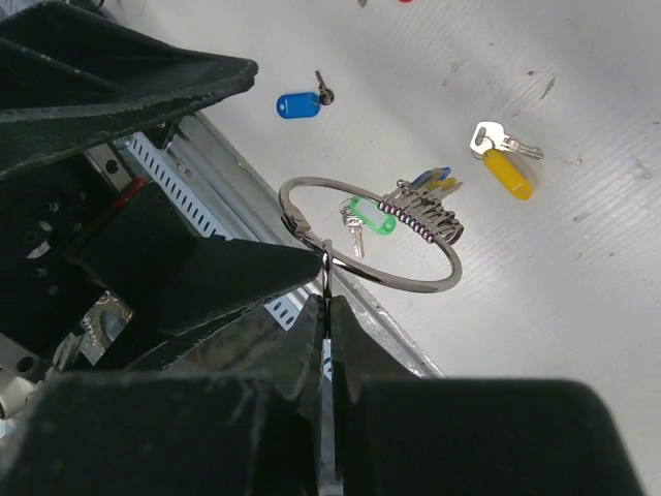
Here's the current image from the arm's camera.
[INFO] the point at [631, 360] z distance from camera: 32 cm
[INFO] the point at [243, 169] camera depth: 44 cm
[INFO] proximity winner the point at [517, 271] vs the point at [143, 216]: the point at [143, 216]
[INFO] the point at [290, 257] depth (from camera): 18 cm
